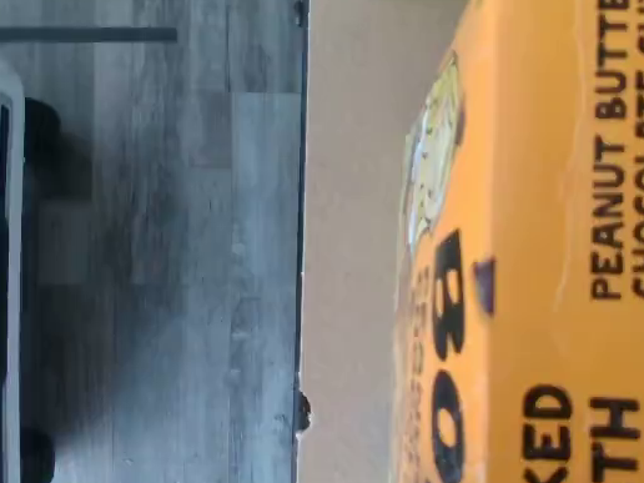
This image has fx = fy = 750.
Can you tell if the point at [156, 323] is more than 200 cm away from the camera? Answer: no
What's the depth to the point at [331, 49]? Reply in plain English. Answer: The depth of the point at [331, 49] is 9.9 in.
